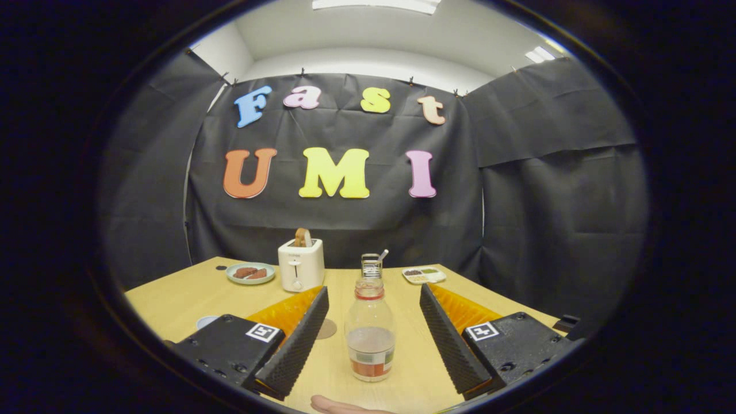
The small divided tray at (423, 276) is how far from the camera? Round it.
0.64 meters
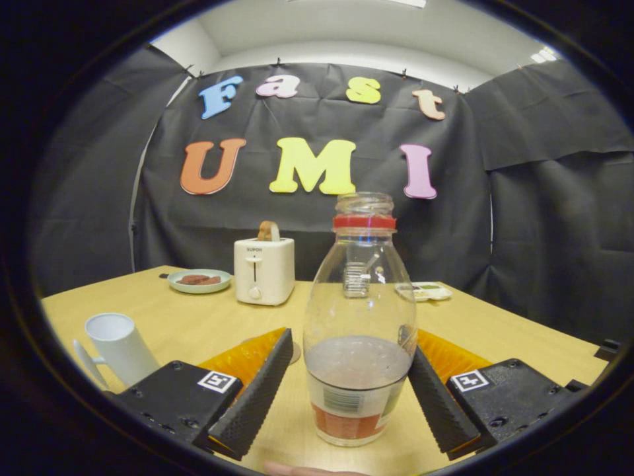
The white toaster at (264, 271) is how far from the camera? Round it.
0.47 meters
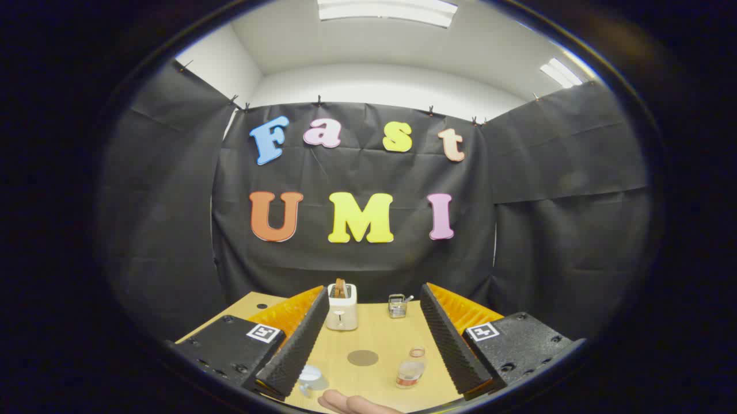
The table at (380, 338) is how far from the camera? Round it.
0.55 meters
